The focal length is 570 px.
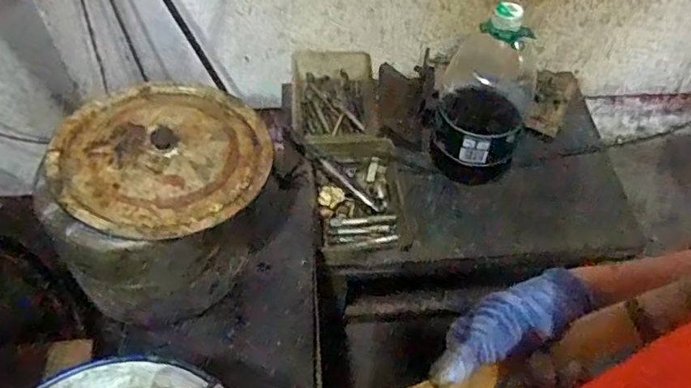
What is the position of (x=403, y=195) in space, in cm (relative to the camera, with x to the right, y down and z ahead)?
(11.6, 0.3, 112.4)

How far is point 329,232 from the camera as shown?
106.9 centimetres

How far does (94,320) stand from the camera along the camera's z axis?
0.77 m

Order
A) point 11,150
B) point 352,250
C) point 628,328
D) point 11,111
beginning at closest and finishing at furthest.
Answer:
1. point 628,328
2. point 352,250
3. point 11,111
4. point 11,150

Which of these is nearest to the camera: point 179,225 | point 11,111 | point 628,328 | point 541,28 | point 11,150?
point 628,328

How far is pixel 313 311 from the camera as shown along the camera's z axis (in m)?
0.81

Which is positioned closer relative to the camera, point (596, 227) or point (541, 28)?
point (596, 227)

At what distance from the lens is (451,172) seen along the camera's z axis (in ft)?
3.97

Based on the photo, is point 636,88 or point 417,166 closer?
point 417,166

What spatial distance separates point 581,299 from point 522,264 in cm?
80.4

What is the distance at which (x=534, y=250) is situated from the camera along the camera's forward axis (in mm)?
1156

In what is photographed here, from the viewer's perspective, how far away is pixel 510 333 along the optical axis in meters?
0.36

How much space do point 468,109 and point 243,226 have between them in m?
0.51

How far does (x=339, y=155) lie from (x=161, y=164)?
518 mm

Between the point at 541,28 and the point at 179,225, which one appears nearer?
the point at 179,225

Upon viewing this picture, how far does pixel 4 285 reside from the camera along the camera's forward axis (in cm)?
72.7

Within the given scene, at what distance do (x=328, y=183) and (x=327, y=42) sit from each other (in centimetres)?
46.0

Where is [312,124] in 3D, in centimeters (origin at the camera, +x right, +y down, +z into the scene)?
(-6.8, -14.7, 119.5)

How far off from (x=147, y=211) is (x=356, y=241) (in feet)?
1.57

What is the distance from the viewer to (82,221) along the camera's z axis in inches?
24.43

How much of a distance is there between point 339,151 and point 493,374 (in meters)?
0.80

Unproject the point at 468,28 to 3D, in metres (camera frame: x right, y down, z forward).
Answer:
(0.308, -0.415, 1.423)

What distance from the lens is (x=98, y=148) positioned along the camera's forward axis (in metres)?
0.69
